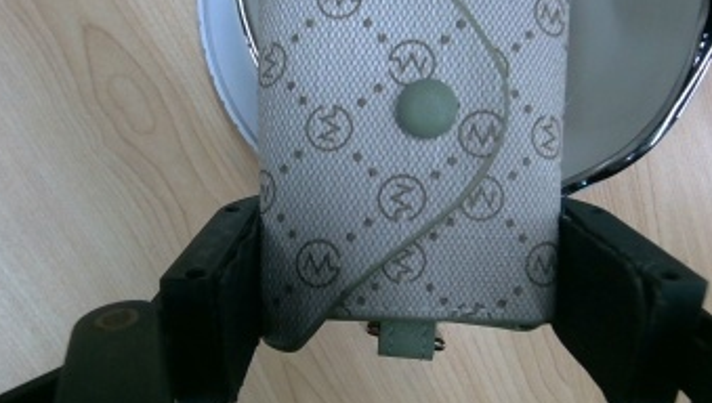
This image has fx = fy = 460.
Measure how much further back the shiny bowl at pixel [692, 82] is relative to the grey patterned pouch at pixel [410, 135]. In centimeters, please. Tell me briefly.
Estimated 3.3 cm.
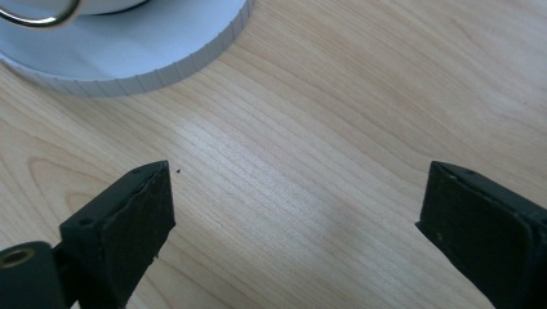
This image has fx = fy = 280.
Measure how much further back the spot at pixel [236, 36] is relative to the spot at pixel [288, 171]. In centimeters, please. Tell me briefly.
Estimated 2.3 cm.
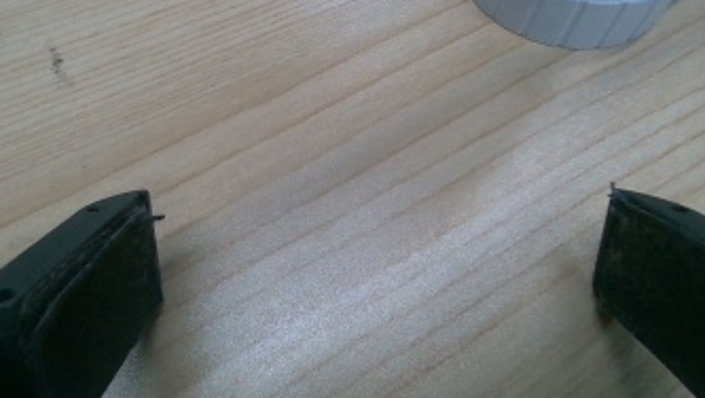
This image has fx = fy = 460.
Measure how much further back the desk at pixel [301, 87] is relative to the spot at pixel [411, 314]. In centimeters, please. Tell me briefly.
Estimated 2.3 cm.
